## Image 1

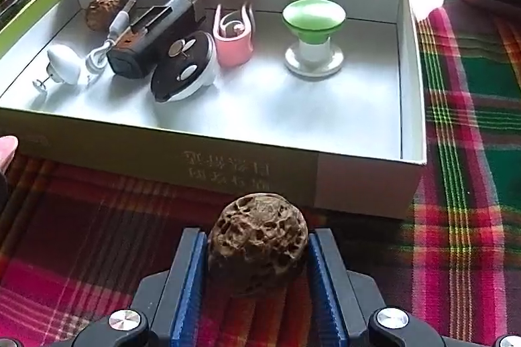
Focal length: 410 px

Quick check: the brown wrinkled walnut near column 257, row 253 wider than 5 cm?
no
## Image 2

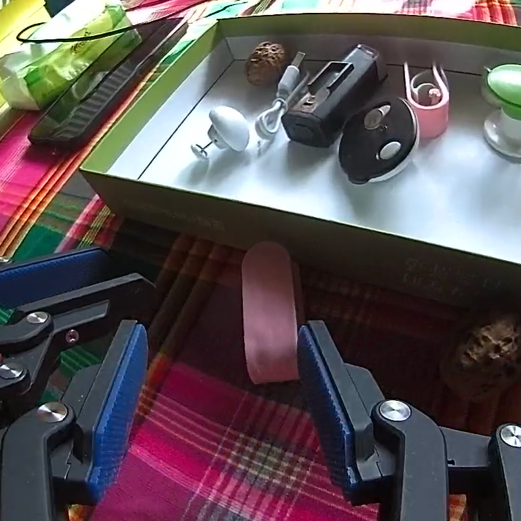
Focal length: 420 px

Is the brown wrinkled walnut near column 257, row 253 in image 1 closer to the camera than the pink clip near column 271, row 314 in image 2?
yes
